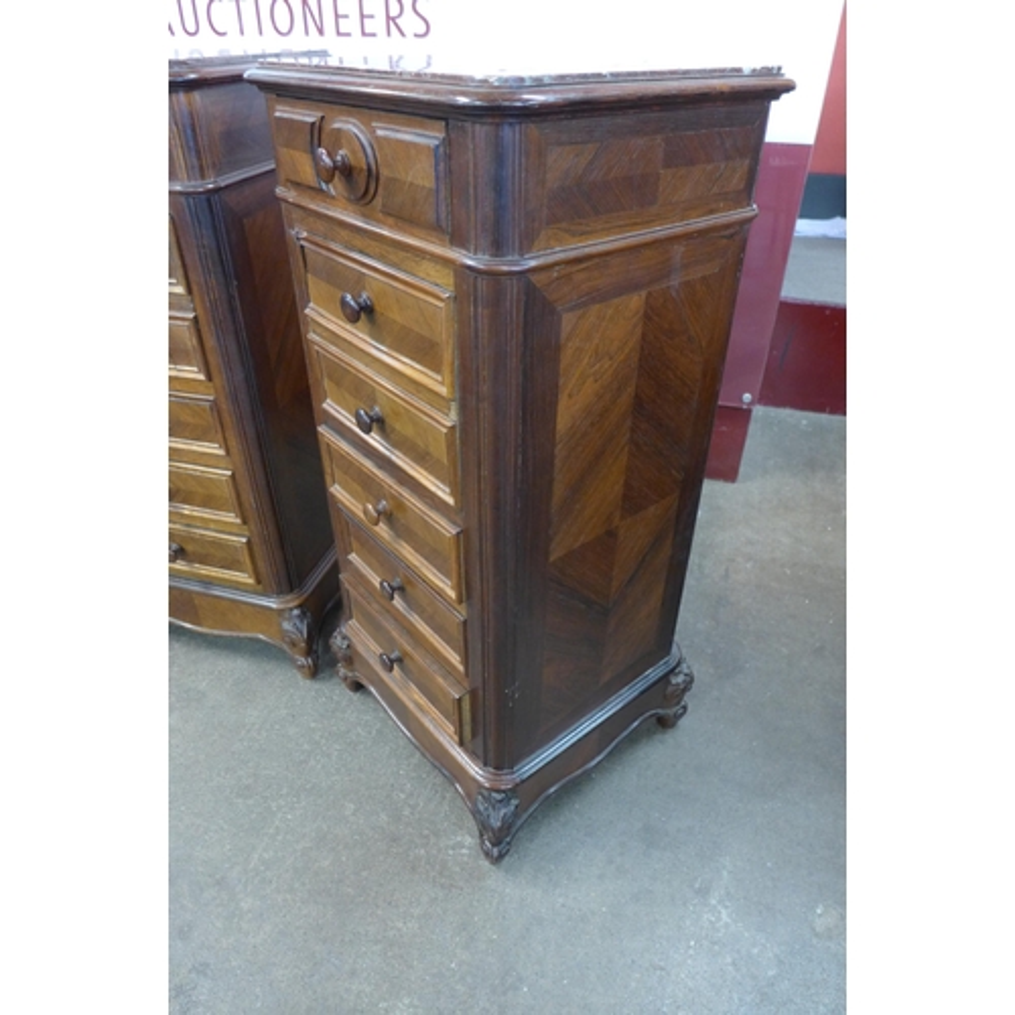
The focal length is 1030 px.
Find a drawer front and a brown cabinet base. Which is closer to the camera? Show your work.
Drawer front: at (366, 163), depth ≈ 97.8 cm
Brown cabinet base: at (262, 614), depth ≈ 158.9 cm
Comparison: 97.8 < 158.9
Closer to the camera: drawer front
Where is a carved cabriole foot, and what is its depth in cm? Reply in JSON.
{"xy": [496, 821], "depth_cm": 129.1}
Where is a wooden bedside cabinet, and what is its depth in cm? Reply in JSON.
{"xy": [516, 390], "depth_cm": 99.0}
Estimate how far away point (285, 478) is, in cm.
149.1
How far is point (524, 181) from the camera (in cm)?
90.1
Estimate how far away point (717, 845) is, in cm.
136.6
